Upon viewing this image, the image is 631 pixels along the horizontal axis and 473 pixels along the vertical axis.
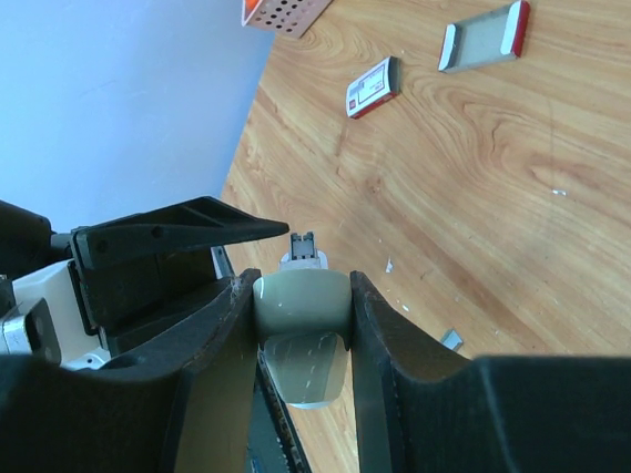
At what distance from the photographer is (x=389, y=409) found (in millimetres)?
66

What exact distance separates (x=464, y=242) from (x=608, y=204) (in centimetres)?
10.1

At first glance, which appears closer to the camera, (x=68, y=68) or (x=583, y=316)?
(x=583, y=316)

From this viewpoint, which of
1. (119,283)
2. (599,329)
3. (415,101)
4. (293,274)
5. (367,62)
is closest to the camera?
(293,274)

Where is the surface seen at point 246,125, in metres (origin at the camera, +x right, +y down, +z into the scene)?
(-0.120, -0.195, 0.756)

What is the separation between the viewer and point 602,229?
0.23 m

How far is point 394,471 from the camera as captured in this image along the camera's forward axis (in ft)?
0.23

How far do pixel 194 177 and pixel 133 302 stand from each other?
576 millimetres

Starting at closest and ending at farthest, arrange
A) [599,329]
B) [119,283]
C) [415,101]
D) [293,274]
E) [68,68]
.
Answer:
[293,274], [599,329], [119,283], [415,101], [68,68]

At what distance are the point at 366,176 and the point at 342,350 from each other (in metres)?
0.32

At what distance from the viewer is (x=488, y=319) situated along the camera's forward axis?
0.29m

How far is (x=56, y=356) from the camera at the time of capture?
0.25 meters

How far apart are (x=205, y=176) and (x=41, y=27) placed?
34.0 centimetres

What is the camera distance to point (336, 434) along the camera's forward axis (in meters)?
0.41

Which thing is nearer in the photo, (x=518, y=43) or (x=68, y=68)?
(x=518, y=43)

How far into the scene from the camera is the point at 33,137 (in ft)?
2.27

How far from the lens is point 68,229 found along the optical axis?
79.1cm

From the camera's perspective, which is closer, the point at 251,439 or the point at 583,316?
the point at 583,316

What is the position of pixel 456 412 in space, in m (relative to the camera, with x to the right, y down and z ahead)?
(0.014, 0.018, 0.044)

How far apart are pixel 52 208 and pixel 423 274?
69.1 centimetres

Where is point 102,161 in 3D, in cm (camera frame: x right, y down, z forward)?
(-36.8, -13.1, 74.8)

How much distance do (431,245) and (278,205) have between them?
11.64 inches

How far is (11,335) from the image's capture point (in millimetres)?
216
